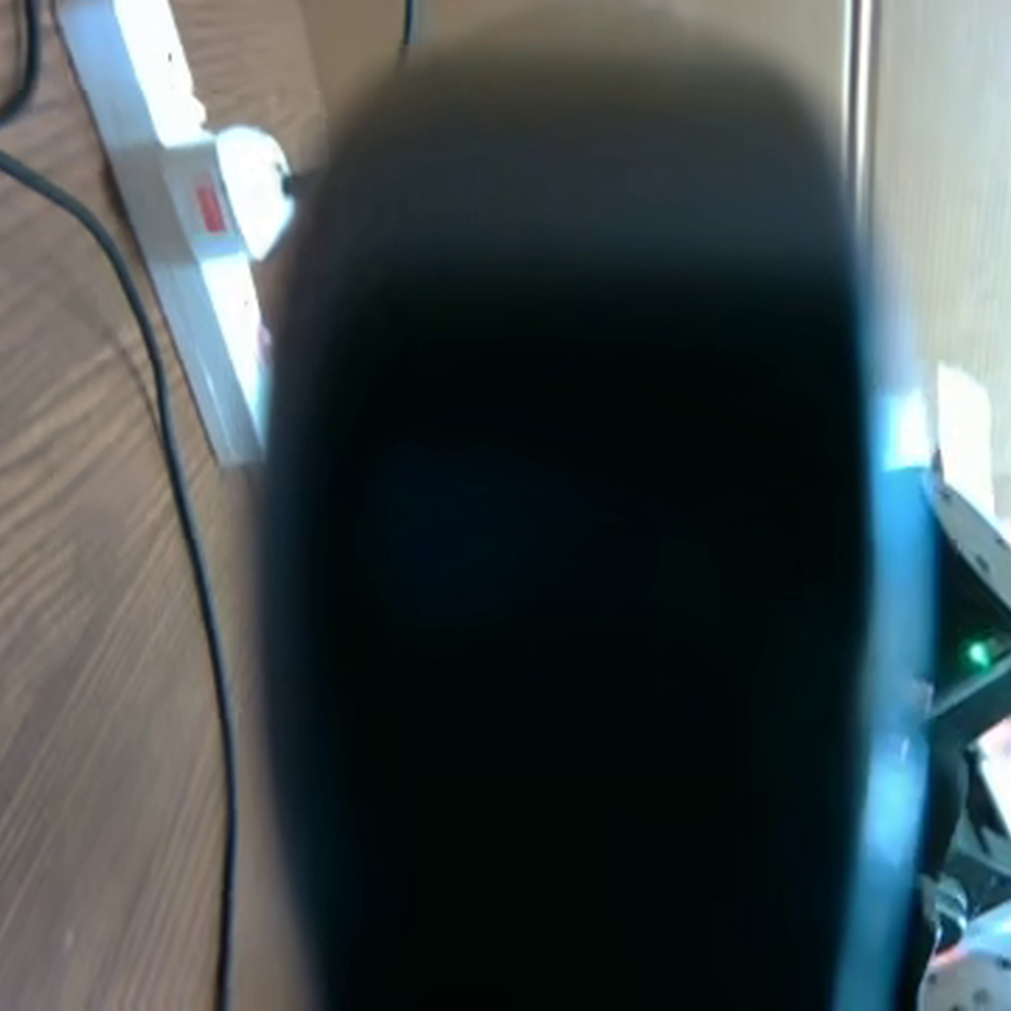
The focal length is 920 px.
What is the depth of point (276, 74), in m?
0.603
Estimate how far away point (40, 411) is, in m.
0.304
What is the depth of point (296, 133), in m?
0.631
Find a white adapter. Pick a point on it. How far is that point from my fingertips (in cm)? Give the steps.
Where the fingertips would meet: pixel (590, 830), depth: about 9.5 cm
White adapter: pixel (200, 181), depth: about 36.1 cm
Forward = object depth - fingertip depth = 36.1 - 9.5 = 26.6 cm
Right of the fingertips: about -15.8 cm
Down from the fingertips: about -16.4 cm
Straight-line distance = sqrt(forward^2 + right^2 + down^2) = sqrt(26.6^2 + (-15.8)^2 + (-16.4)^2) = 35.0 cm
